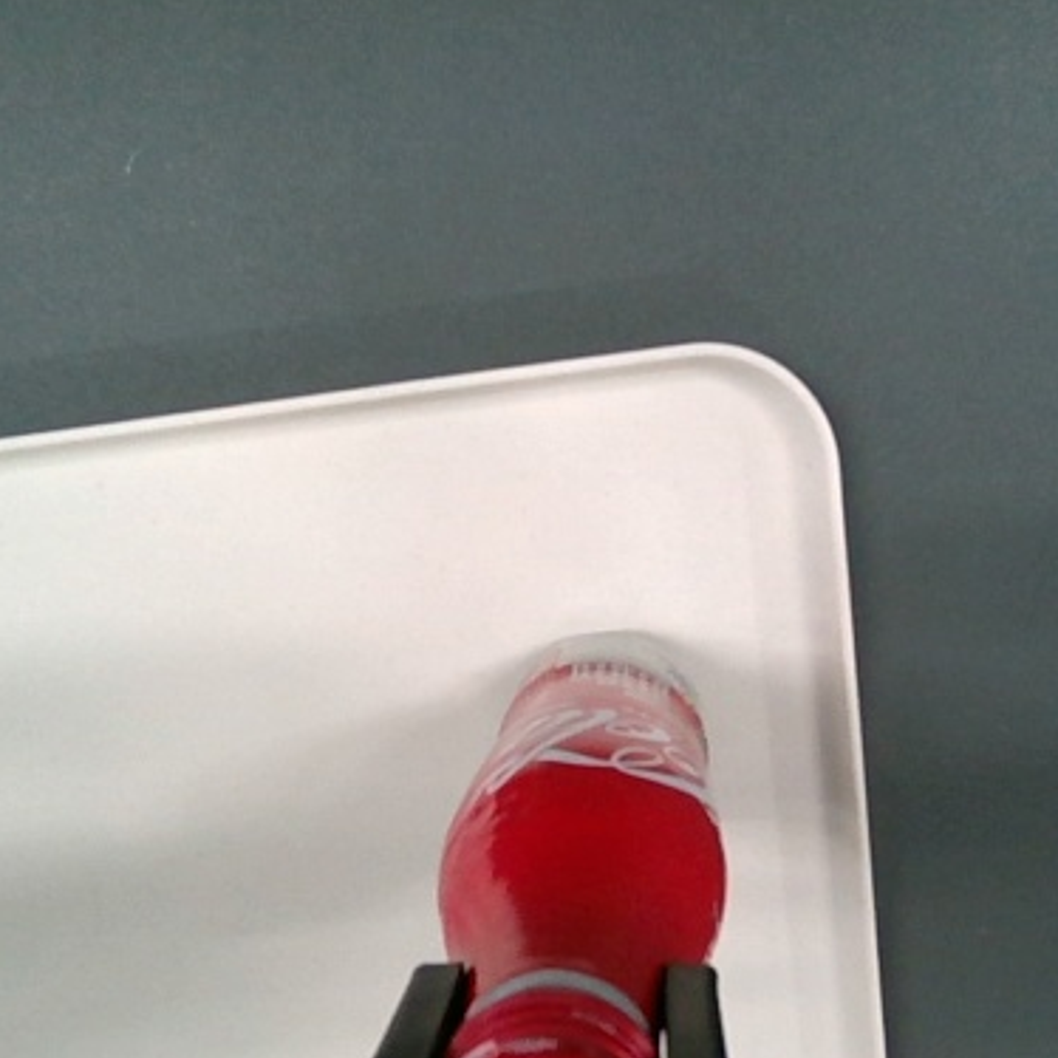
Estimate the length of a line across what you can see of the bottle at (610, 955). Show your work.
Actual size ≈ 3.8 cm
Edges: (448, 949), (703, 959)
Size in pixels = √((703 − 448)² + (959 − 949)²) = 255 px
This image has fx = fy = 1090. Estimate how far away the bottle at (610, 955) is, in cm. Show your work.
Depth = focal length × actual size ÷ size in pixels = 1090 × 3.8 ÷ 255 = 16.2 cm
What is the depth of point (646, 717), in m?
0.22
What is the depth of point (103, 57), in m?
0.27
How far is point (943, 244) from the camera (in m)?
0.28
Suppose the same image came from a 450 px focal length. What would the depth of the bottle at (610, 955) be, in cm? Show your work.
Depth = focal length × actual size ÷ size in pixels = 450 × 3.8 ÷ 255 = 6.7 cm
